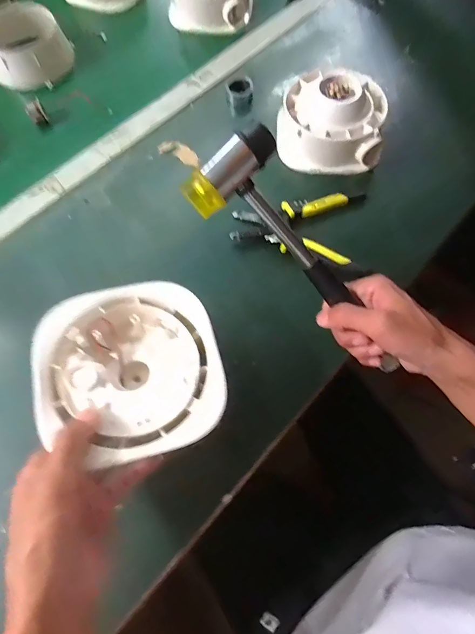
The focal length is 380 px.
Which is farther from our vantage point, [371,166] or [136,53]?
[136,53]

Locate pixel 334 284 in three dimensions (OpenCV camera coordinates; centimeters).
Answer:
(8.6, -2.9, 33.1)

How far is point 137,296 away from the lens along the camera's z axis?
325 mm

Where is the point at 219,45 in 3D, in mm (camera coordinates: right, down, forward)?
(-29, -448, 621)

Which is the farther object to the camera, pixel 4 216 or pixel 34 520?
pixel 4 216

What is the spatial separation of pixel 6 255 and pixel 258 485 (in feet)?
1.661

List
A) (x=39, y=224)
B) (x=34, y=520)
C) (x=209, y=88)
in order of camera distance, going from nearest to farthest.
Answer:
(x=34, y=520), (x=39, y=224), (x=209, y=88)

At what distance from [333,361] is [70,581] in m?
0.291

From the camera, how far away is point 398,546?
1.528 feet

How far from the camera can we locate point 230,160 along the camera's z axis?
0.910ft

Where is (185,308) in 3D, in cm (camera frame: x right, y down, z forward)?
(-4.5, -0.8, 32.4)

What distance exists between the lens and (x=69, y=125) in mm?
538

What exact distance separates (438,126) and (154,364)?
2.004ft

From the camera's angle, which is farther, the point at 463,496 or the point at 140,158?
the point at 463,496

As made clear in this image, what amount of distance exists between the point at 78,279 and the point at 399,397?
0.519 metres

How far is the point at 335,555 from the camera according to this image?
1.938 ft

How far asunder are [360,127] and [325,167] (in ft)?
0.195

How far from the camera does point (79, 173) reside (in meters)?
0.496

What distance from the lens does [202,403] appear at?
0.293 metres

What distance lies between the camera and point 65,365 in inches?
11.67

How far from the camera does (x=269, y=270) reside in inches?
17.16

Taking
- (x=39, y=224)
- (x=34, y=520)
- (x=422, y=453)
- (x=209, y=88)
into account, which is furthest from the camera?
(x=422, y=453)

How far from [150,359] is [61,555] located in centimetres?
14.9
